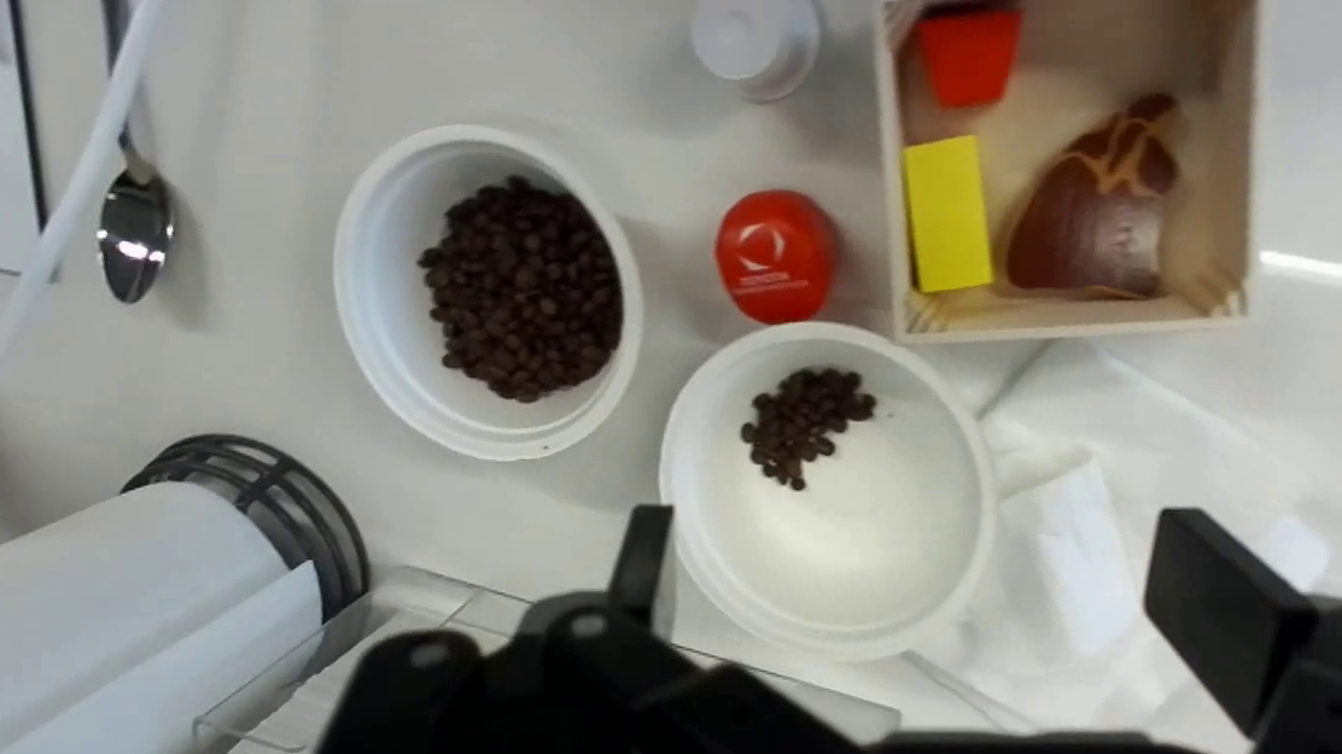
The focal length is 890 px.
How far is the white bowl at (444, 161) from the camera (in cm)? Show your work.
True size ≈ 15.3 cm
Opposite edges: (378, 158), (595, 429)
Size in pixels = √((595 - 378)² + (429 - 158)²) = 347 px
Depth = focal length × true size / size in pixels = 890 × 15.3 / 347 = 39.2 cm
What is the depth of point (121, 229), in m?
0.481
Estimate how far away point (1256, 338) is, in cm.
38.0
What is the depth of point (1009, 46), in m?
0.338
